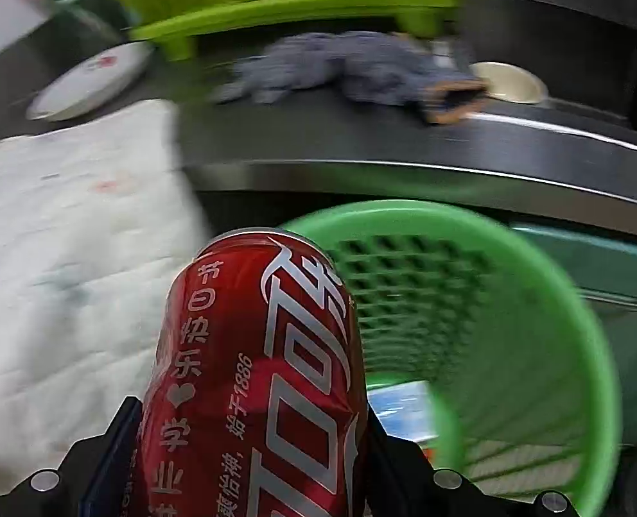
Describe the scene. A black gripper holds a red drink can with white lettering near a green plastic basket that has a blue and white item inside. Behind them is a dark, shiny counter with a crumpled grey cloth, a pale dish and a bright green rack or tray. A white quilted cloth lies on the left.
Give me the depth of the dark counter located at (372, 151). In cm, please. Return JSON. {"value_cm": 26.8}
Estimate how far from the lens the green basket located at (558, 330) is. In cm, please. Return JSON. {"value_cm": 21.7}
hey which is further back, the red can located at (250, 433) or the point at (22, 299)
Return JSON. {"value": "point at (22, 299)"}
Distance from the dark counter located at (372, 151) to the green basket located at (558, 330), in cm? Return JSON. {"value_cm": 17.2}
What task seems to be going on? The gripper seems to be moving a drink can to or from the basket.
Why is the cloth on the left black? It isn't black; it's white.
